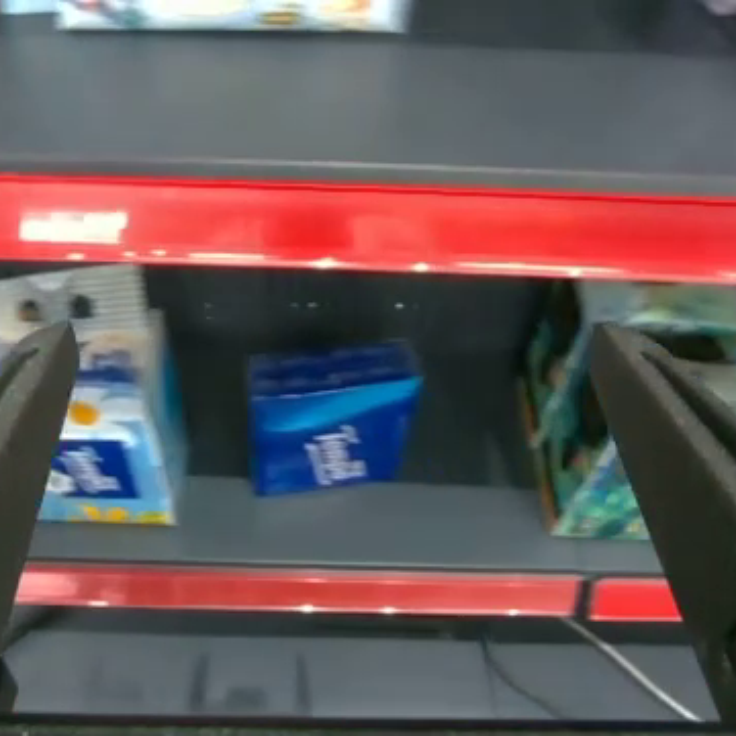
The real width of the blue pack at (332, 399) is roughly 14.3 cm.
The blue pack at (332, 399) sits 57.1 cm from the camera.
